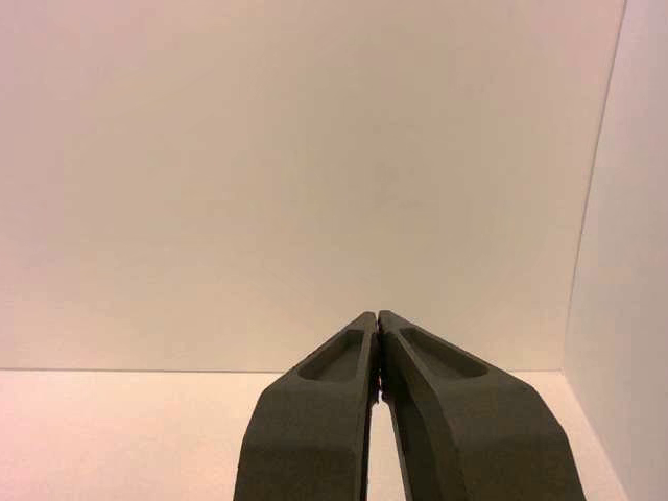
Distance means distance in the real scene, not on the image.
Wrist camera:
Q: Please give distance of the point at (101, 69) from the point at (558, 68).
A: Roughly 21.8 inches.
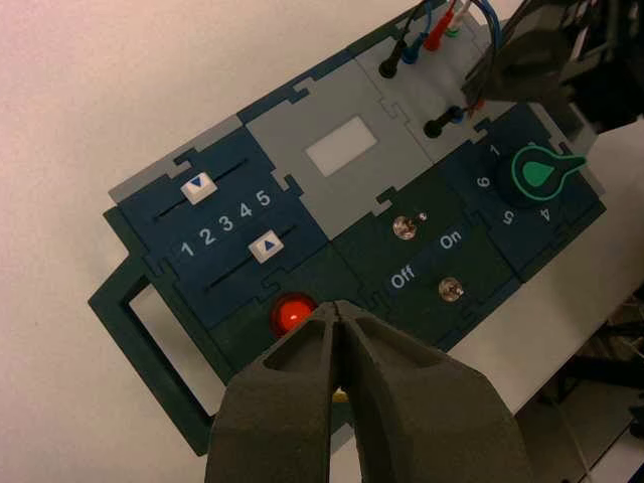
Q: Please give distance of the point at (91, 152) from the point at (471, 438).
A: Roughly 14.8 inches.
